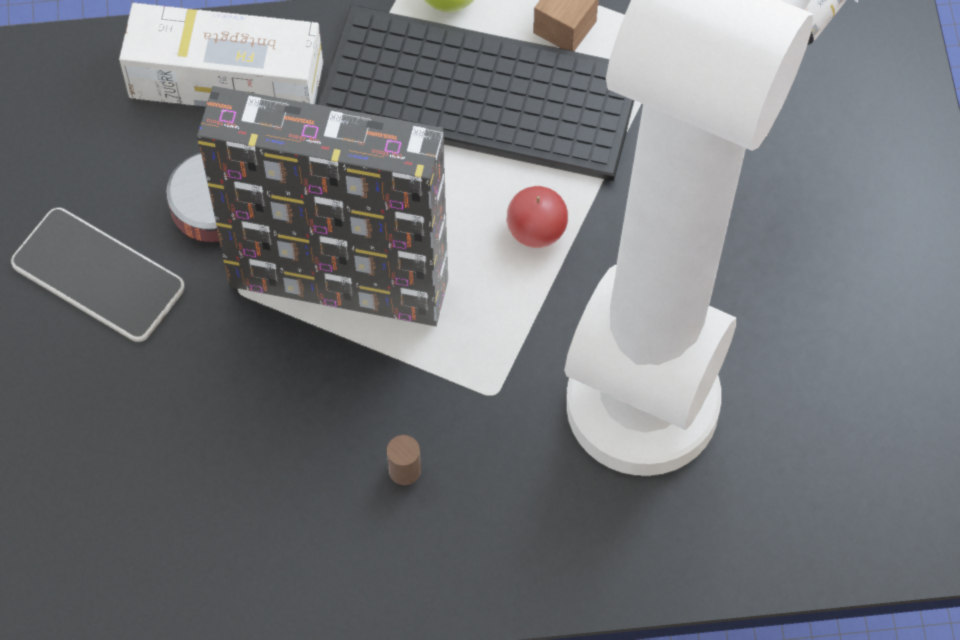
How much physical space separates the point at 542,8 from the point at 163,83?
1.243ft

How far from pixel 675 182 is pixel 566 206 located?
0.453 meters

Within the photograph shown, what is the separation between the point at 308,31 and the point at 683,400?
55.5 centimetres

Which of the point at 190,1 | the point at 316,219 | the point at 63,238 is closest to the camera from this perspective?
the point at 316,219

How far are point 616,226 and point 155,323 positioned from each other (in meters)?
0.449

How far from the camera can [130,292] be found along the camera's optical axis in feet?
7.382

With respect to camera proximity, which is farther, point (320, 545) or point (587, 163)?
point (587, 163)

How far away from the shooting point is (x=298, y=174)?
2.032m

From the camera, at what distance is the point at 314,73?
7.626 feet

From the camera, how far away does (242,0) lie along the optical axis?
10.433 feet

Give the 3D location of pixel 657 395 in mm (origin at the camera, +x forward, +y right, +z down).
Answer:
(2046, 153, 65)

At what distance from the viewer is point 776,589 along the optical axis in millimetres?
2124

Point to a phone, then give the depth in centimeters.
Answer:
(98, 274), 225.9 centimeters

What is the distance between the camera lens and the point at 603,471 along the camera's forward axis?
217.5 centimetres

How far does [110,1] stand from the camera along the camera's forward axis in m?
3.180

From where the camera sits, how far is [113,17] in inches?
94.42

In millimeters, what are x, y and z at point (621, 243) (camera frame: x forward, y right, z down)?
(1955, 116, -63)

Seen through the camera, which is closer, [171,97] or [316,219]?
[316,219]
